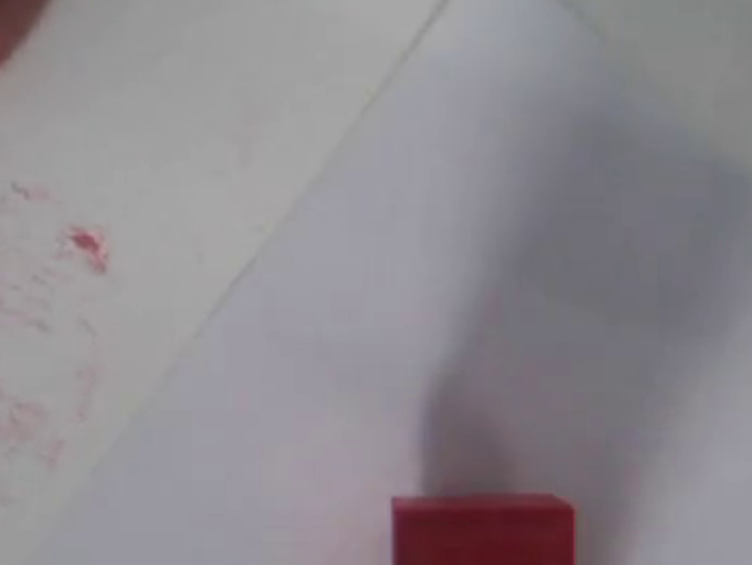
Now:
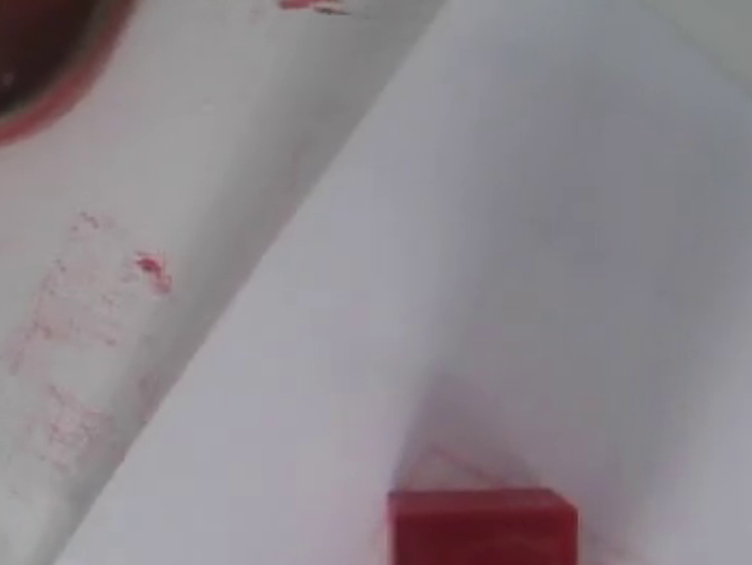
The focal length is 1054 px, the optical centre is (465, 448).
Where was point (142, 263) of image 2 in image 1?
[78, 239]
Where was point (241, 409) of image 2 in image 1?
[189, 401]
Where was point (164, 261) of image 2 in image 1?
[102, 236]
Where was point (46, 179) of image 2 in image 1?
out of view
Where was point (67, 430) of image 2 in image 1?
out of view
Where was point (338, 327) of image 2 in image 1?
[297, 310]
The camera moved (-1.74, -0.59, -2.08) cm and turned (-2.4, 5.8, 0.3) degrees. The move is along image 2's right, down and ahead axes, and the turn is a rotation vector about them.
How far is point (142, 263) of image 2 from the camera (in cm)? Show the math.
Match in image 1: (78, 239)
Lens distortion: small
With the camera's turn undone = (78, 239) rotated by (2.4, -5.8, -0.3) degrees = (-54, 185)
Disparity in x = -54 - 142 = -196 px
Pixels from centre = -54 - 465 = -519 px
Depth = (focal length · move right - pixels from centre · move ahead) / disparity = (1054 · (-1.74) - (-519) · (-2.08)) / (-196) = (-1833.96 - 1079.52) / (-196) = -2913.48 / (-196) = 14.9 cm
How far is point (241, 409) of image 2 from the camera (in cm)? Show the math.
Match in image 1: (189, 401)
Lens distortion: small
With the camera's turn undone = (189, 401) rotated by (2.4, -5.8, -0.3) degrees = (70, 356)
Disparity in x = 70 - 241 = -171 px
Pixels from centre = 70 - 465 = -395 px
Depth = (focal length · move right - pixels from centre · move ahead) / disparity = (1054 · (-1.74) - (-395) · (-2.08)) / (-171) = (-1833.96 - 821.6) / (-171) = -2655.56 / (-171) = 15.5 cm
